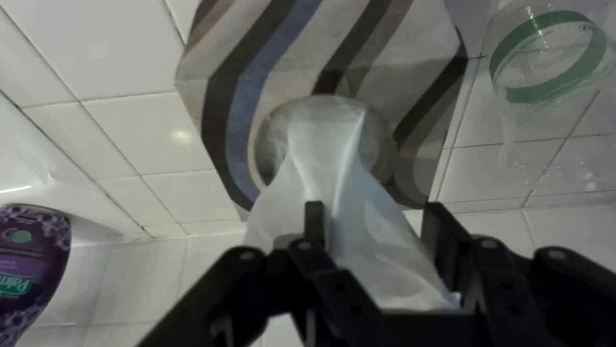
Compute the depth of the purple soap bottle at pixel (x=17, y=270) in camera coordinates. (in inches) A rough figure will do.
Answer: 16
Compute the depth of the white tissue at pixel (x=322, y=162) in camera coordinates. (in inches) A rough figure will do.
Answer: 6
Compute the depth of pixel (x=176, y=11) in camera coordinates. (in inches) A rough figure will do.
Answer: 10
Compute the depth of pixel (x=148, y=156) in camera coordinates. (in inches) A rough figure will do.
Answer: 15
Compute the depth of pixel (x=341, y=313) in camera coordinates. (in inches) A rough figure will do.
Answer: 3
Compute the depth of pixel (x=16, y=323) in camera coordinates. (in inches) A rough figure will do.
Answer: 16
